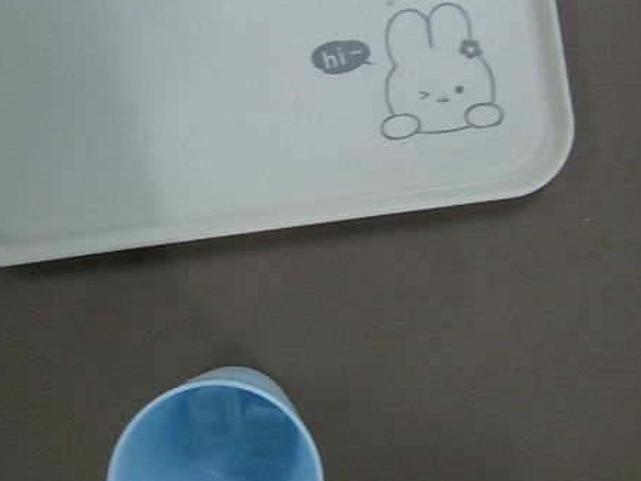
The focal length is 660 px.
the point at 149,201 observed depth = 13 in.
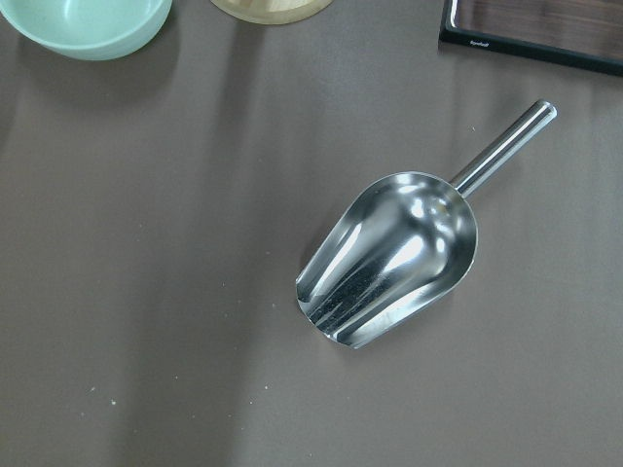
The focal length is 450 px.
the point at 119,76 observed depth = 15 in.
